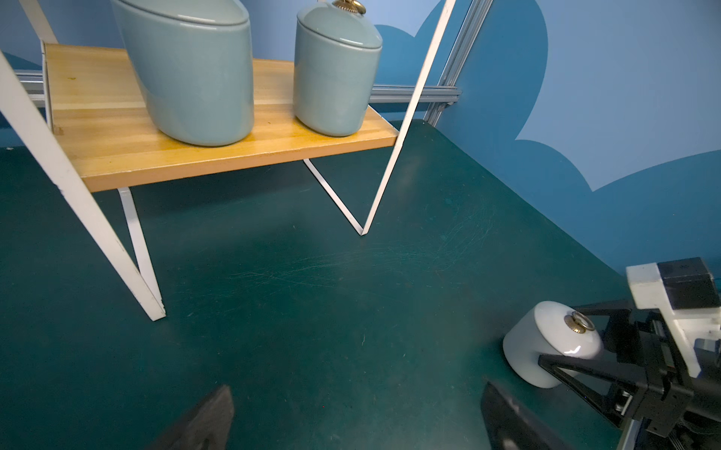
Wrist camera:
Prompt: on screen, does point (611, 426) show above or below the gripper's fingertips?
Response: below

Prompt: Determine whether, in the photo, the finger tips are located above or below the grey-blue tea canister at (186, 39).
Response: below

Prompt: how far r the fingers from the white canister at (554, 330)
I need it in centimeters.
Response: 28.8

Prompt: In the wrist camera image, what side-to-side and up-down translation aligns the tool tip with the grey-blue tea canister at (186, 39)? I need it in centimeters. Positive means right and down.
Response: (-9.6, -12.1)

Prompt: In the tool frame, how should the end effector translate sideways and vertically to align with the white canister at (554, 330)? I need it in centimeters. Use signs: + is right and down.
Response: (22.0, 11.6)

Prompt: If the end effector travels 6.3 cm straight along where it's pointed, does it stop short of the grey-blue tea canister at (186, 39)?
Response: yes

